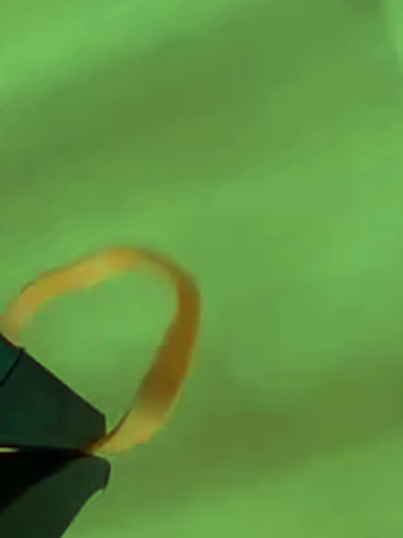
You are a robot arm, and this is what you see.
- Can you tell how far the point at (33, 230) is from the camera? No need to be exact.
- 247mm.
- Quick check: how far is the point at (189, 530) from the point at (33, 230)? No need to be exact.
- 125mm.
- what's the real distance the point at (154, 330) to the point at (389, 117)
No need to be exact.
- 108mm.
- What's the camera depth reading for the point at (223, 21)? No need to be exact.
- 243mm.
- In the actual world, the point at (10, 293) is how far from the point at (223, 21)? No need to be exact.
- 120mm.
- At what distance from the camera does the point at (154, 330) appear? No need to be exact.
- 242mm.
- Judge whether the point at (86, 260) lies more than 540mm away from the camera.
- Nope.
